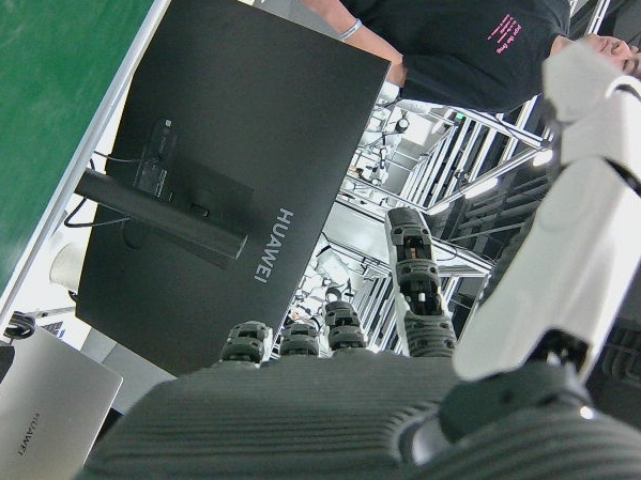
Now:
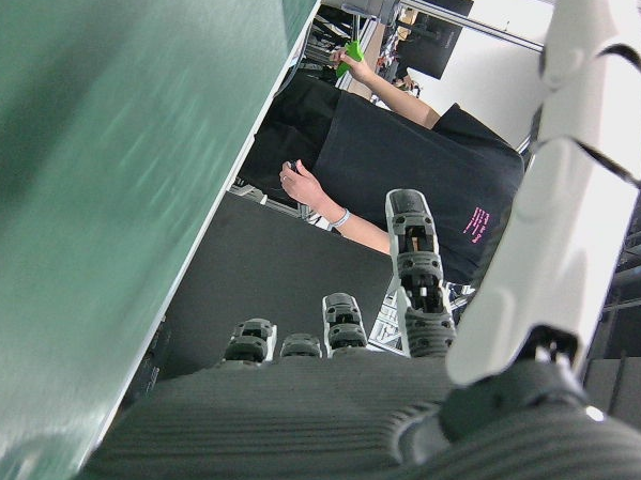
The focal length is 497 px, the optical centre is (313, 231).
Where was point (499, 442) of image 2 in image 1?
on the gripper
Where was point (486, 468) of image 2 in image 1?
on the gripper
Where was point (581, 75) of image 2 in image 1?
moved
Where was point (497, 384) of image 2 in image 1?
on the gripper
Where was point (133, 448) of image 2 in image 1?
on the gripper
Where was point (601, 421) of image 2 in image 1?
on the gripper
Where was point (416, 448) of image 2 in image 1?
on the gripper
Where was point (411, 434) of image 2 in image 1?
on the gripper
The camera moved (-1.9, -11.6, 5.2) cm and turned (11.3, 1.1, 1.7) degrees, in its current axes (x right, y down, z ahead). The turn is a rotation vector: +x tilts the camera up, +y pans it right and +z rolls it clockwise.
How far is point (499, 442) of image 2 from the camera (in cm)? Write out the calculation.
Match in image 1: it moves with the camera, so can't triangulate
Depth by eye ≈ 6.2 cm
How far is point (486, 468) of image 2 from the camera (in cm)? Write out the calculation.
Match in image 1: it moves with the camera, so can't triangulate
Depth by eye ≈ 6.2 cm
